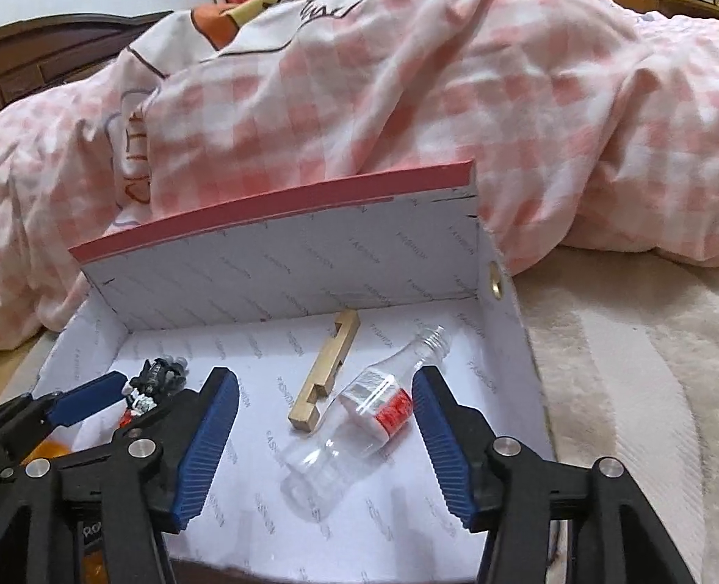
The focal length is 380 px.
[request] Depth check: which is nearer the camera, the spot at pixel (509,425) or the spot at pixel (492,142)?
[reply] the spot at pixel (509,425)
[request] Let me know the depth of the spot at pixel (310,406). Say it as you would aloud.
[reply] eighteen centimetres
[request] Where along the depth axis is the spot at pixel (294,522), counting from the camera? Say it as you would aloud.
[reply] fifteen centimetres
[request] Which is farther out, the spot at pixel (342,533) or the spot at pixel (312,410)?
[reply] the spot at pixel (312,410)
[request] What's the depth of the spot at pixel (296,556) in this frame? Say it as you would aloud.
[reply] thirteen centimetres
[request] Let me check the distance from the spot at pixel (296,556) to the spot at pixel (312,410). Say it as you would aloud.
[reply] seven centimetres
